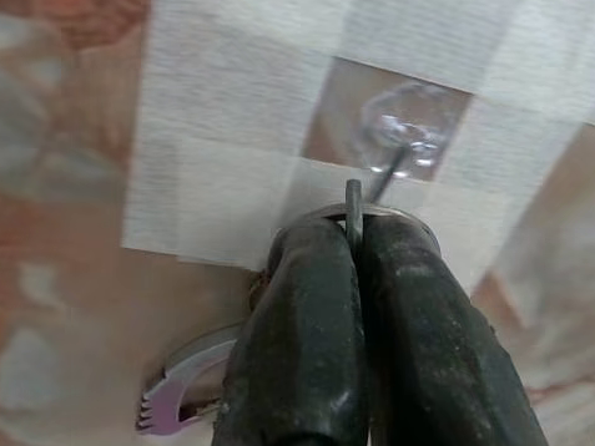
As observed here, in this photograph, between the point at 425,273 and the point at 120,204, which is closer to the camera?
the point at 425,273

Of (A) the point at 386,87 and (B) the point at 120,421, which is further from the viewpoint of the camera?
(B) the point at 120,421

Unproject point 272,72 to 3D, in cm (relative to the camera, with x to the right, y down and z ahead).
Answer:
(-0.5, -2.8, 9.2)

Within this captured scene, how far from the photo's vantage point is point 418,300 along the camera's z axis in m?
0.066

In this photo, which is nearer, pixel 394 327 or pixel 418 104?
pixel 394 327

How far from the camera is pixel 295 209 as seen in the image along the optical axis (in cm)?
11.1

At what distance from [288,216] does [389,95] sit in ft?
0.112

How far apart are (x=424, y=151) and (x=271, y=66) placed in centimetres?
3.9

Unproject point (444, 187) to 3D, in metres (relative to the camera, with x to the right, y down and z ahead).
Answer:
(0.034, -0.008, 0.114)

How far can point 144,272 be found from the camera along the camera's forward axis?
0.376ft

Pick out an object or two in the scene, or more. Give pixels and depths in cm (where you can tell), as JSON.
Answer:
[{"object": "clear hook", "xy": [399, 135]}, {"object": "marbled board", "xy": [24, 135], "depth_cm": 9.0}, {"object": "key ring", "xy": [352, 213]}]

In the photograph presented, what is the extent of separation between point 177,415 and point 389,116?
0.344 ft

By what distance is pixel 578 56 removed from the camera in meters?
0.099

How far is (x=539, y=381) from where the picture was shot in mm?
179

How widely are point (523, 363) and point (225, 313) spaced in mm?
106

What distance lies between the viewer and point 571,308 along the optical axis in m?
0.154

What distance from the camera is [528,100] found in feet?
0.340

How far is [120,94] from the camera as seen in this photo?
0.290 feet
